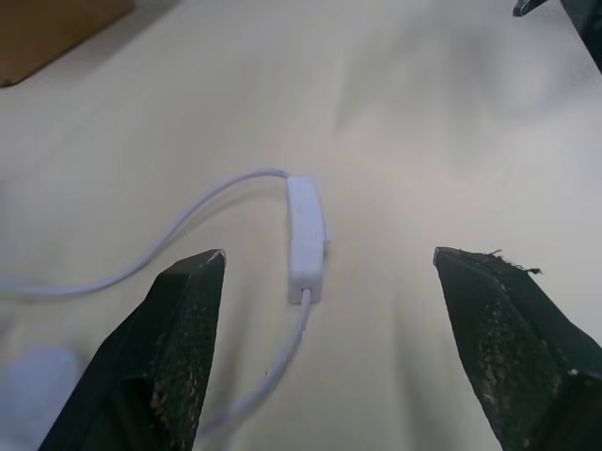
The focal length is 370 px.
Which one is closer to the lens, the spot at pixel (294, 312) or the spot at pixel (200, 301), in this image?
The spot at pixel (200, 301)
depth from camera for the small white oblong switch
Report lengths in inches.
7.0 inches
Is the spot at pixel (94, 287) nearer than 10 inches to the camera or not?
Yes
